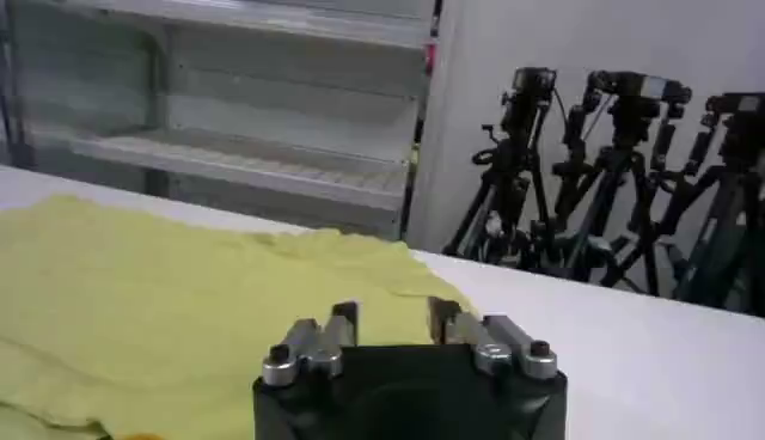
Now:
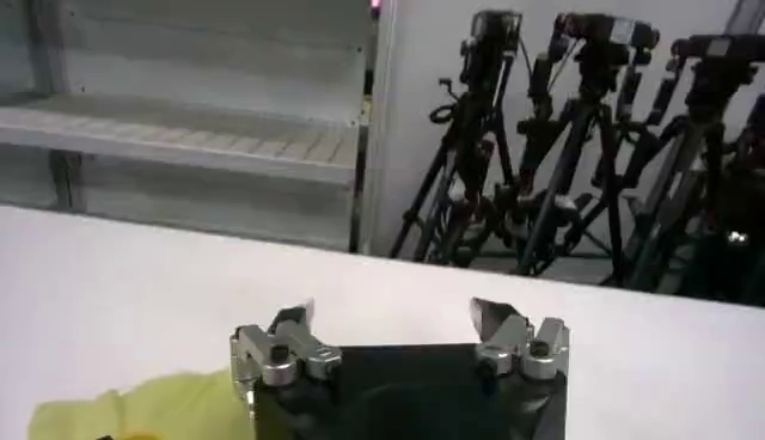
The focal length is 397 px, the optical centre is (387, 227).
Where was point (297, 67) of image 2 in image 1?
[357, 112]
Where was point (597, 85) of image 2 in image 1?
[629, 135]
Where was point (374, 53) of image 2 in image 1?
[425, 103]
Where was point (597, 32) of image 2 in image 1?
[627, 87]
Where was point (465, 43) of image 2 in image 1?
[506, 95]
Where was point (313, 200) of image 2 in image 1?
[362, 229]
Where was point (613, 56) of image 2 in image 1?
[644, 109]
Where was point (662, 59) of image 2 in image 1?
[697, 114]
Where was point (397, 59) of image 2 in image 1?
[445, 108]
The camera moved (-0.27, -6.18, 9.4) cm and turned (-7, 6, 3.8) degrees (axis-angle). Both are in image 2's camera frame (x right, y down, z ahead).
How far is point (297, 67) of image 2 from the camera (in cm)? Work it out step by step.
In image 1: (357, 112)
Lens distortion: small
Without the rotation = (357, 112) rotated by (7, -6, -3.8) degrees = (303, 59)
Disparity in y = 59 - 67 = -8 px, too small to triangulate
Depth ≈ 109.0 cm
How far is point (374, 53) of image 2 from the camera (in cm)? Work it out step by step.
In image 1: (425, 103)
Lens distortion: small
Without the rotation = (425, 103) rotated by (7, -6, -3.8) degrees = (374, 47)
Disparity in y = 47 - 53 = -6 px, too small to triangulate
Depth ≈ 64.9 cm
